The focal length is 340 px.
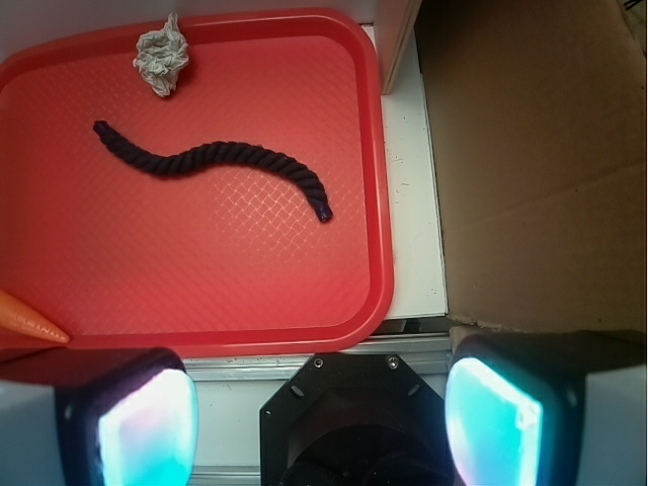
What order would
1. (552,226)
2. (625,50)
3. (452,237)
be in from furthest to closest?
(452,237), (552,226), (625,50)

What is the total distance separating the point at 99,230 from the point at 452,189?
308 millimetres

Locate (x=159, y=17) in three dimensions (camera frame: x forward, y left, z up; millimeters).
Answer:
(294, 139, 215)

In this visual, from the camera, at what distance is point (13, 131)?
309 mm

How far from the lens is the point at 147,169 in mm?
291

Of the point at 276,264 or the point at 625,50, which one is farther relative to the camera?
the point at 276,264

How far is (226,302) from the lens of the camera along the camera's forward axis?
28.7cm

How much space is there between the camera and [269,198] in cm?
29.3

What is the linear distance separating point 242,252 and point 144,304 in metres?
0.099

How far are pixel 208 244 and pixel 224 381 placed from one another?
0.387 ft

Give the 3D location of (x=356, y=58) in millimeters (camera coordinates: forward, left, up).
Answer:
(298, -45, 173)

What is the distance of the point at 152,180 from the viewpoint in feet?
0.977

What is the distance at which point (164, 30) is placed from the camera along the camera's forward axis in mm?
285

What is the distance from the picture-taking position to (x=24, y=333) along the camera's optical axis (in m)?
0.282

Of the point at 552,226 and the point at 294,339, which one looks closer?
the point at 552,226

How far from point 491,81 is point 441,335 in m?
0.194

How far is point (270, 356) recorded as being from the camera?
28.0cm

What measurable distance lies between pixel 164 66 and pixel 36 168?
16.3 cm

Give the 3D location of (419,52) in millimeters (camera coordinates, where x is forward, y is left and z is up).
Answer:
(299, -103, 181)

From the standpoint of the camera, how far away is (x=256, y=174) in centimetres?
29.5

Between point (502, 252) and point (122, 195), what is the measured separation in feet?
1.014

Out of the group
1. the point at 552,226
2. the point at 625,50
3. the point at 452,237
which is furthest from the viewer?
the point at 452,237

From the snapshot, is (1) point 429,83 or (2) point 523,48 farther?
(1) point 429,83
